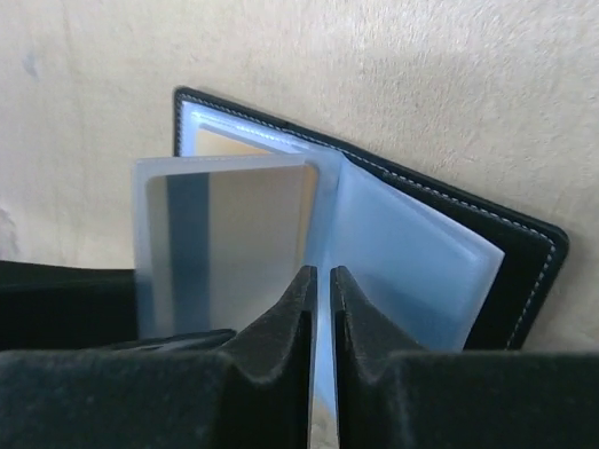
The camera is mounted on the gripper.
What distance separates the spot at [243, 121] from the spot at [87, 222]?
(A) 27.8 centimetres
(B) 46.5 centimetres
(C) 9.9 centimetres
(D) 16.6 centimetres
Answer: (D)
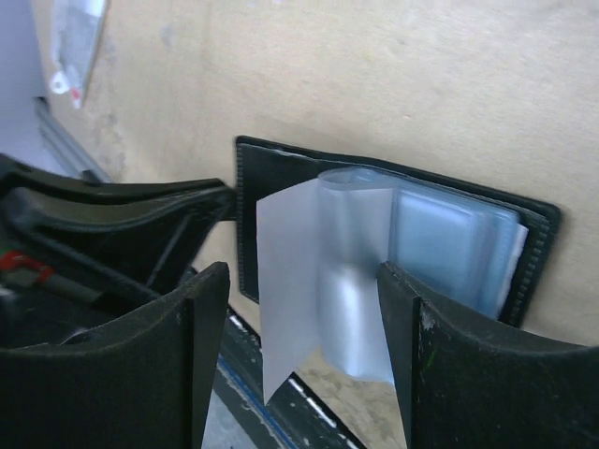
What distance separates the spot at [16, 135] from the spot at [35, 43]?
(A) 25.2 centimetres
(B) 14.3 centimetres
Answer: (B)
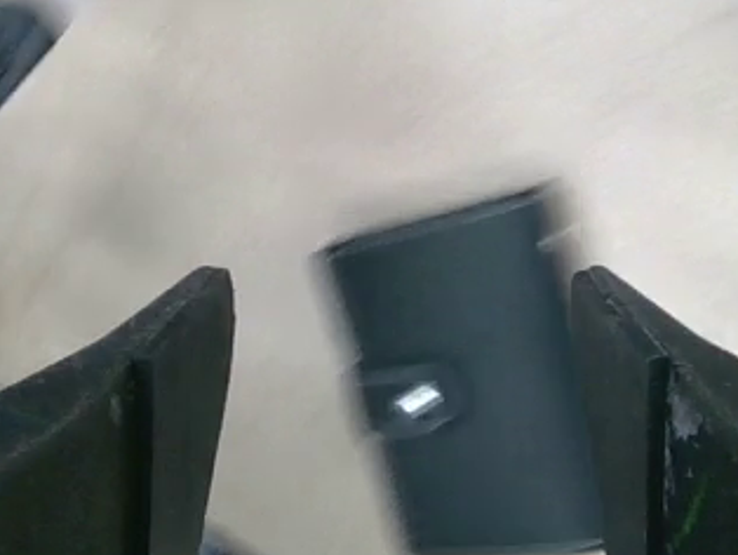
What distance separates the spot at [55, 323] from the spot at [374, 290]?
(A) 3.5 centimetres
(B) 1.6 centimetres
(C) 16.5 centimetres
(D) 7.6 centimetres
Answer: (C)
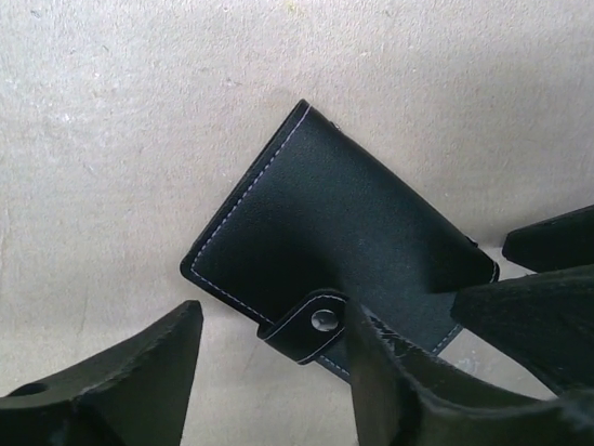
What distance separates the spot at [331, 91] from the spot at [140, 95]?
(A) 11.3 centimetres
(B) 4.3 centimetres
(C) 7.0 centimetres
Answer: (C)
